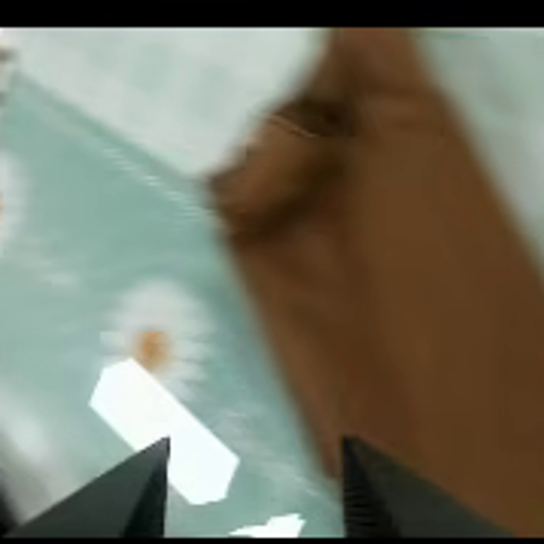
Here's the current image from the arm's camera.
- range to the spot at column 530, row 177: 0.365 meters
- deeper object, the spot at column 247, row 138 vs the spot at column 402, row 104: The spot at column 247, row 138
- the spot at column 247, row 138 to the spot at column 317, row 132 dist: 0.059 meters
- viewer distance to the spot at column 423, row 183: 0.402 meters
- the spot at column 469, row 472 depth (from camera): 0.377 meters
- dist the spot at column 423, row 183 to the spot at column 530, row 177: 0.059 meters
